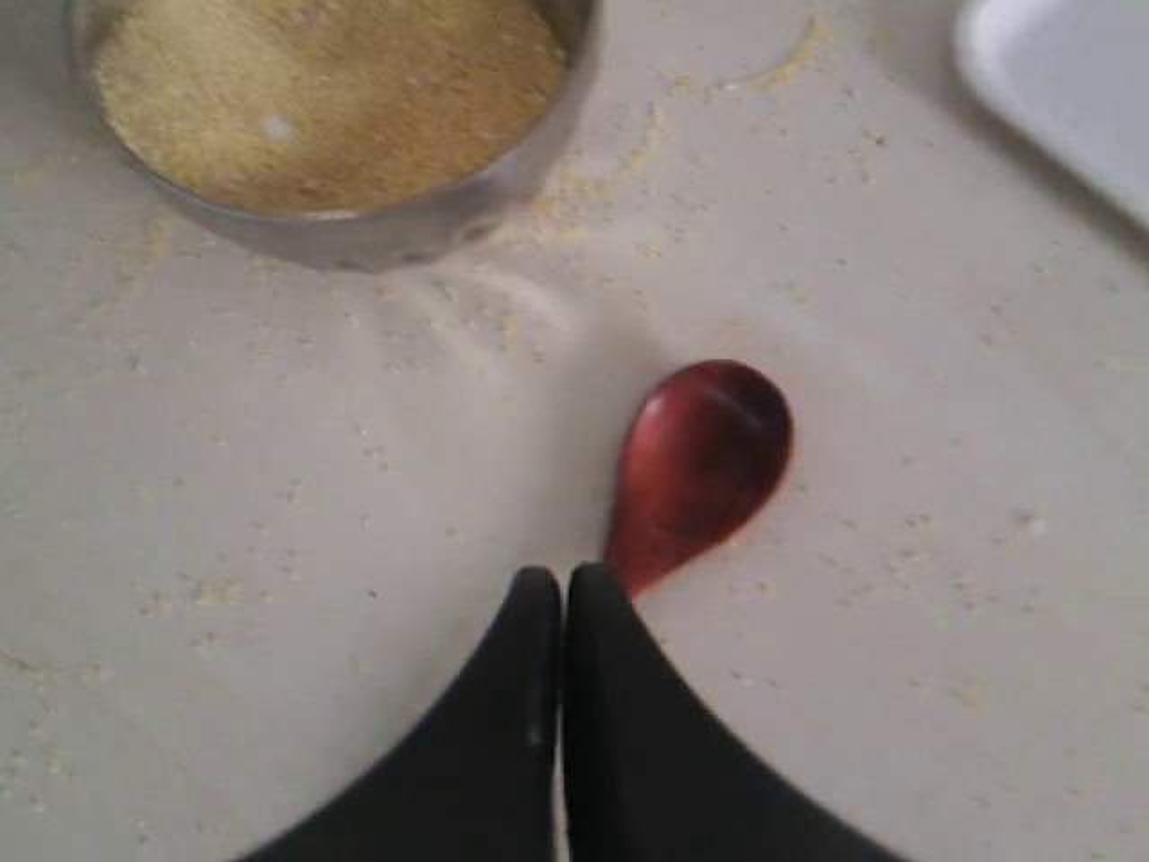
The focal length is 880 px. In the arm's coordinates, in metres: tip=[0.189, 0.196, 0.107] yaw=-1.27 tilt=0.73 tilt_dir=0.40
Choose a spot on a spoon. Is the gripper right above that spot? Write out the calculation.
Spoon: pixel (708, 448)
Spot straight below the gripper: (599, 684)
Offset right in the image ≈ 0.031 m
Offset up in the image ≈ 0.064 m
Image right, in the arm's axes = (cos(yaw), sin(yaw)) = (cos(-1.27), sin(-1.27)) = (0.296, -0.955)
Image up, in the arm's axes = (-sin(yaw), cos(yaw)) = (0.955, 0.296)
Move = offset right × image right + offset up × image up = 0.031 × (0.296, -0.955) + 0.064 × (0.955, 0.296) = (0.070, -0.011) m
New position = tip + move = (0.189, 0.196) + (0.070, -0.011) = (0.259, 0.185) m
Length of the move = √(0.070² + (-0.011)²) = 0.071 m
Lined up (within 0.02 m)? 0.071 ≥ 0.02, so no
